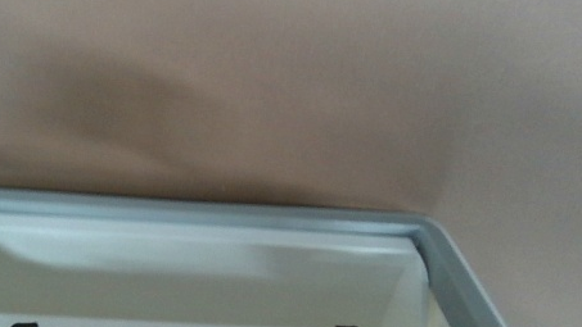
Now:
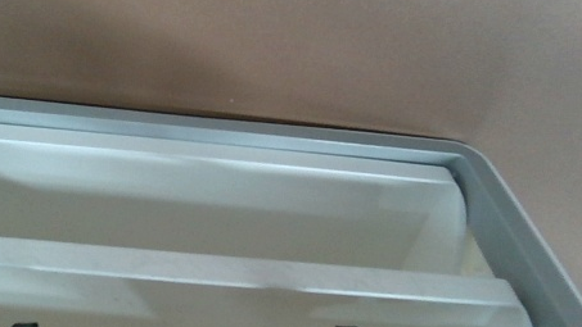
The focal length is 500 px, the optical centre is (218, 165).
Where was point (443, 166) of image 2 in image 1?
[407, 236]
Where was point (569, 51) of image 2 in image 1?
[502, 138]
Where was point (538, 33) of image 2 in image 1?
[474, 125]
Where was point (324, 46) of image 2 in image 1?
[298, 141]
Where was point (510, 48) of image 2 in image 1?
[453, 137]
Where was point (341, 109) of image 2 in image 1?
[316, 191]
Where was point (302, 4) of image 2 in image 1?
[277, 109]
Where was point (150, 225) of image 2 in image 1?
[155, 297]
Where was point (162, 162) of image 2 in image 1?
[165, 242]
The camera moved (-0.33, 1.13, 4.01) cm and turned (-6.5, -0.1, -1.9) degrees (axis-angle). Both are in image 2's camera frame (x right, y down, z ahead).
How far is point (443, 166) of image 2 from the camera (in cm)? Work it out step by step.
Same point in image 1: (407, 236)
Lens distortion: small
Without the rotation = (407, 236) rotated by (6.5, 0.1, 1.9) degrees = (405, 185)
Parallax in x = 405 - 443 = -38 px
Pixels from centre = 405 - 218 = 187 px
Depth = (focal length * move right - pixels from centre * move ahead) / parallax = (500 * (-0.33) - 187 * 4.01) / (-38) = (-165 - 749.87) / (-38) = -914.87 / (-38) = 24.1 cm
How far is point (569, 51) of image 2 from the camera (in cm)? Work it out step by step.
Same point in image 1: (502, 138)
Lens distortion: small
Without the rotation = (502, 138) rotated by (6.5, 0.1, 1.9) degrees = (508, 90)
Parallax in x = 508 - 569 = -61 px
Pixels from centre = 508 - 218 = 290 px
Depth = (focal length * move right - pixels from centre * move ahead) / parallax = (500 * (-0.33) - 290 * 4.01) / (-61) = (-165 - 1162.9) / (-61) = -1327.9 / (-61) = 21.8 cm
